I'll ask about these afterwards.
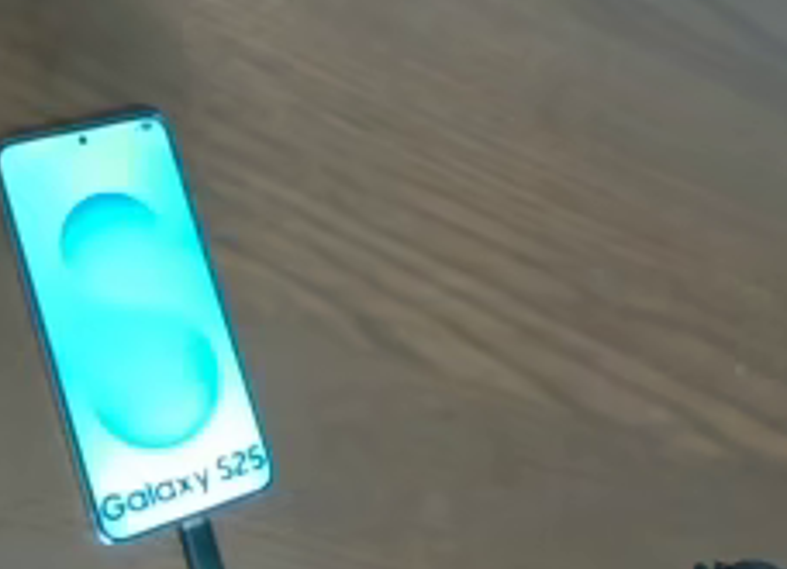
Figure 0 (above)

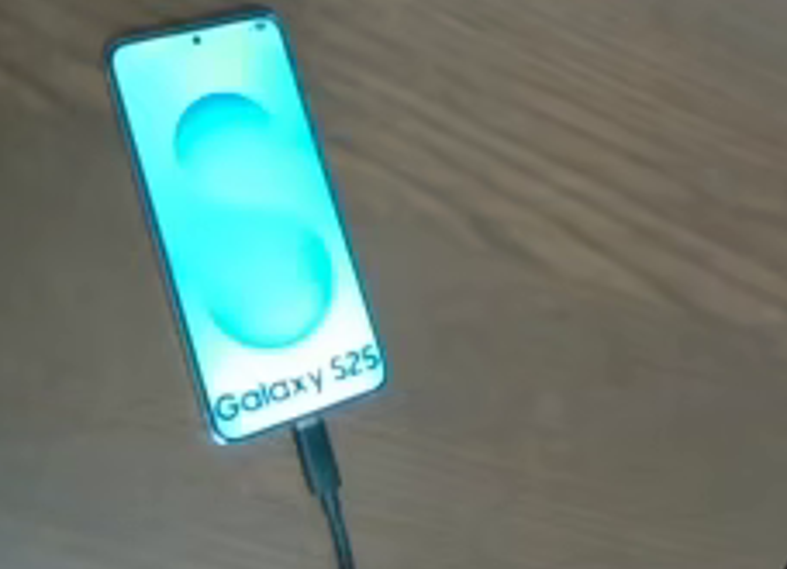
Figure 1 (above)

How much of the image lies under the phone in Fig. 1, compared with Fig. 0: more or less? more
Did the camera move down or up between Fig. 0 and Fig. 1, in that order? down
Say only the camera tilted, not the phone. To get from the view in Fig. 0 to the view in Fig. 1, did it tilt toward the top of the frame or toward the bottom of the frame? toward the bottom of the frame
